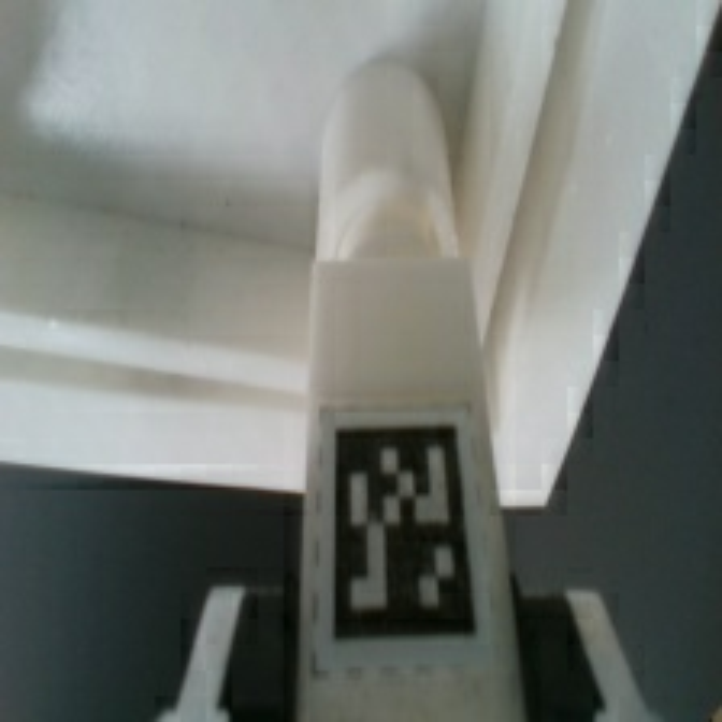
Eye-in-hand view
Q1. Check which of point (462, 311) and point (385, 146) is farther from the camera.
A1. point (385, 146)

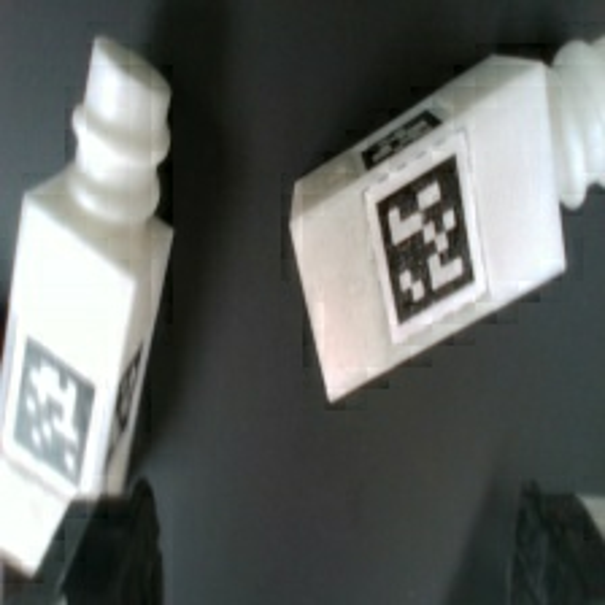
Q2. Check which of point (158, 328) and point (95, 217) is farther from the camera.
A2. point (158, 328)

